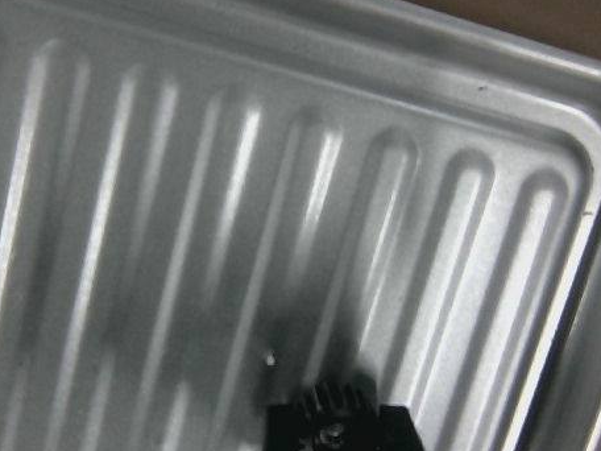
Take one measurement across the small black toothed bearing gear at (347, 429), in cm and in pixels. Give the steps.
Physical size ≈ 1.8 cm
Edges: (301, 432), (376, 428)
Size in pixels = sqrt((376 - 301)^2 + (432 - 428)^2) = 75 px
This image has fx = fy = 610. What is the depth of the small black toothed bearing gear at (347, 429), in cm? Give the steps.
Distance = focal length * physical size / size in pixels = 610 * 1.8 / 75 = 14.6 cm
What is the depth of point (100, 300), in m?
0.150
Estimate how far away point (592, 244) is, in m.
0.158
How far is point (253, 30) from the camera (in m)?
0.142
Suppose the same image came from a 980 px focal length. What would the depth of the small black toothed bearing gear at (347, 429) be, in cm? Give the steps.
Distance = focal length * physical size / size in pixels = 980 * 1.8 / 75 = 23.5 cm
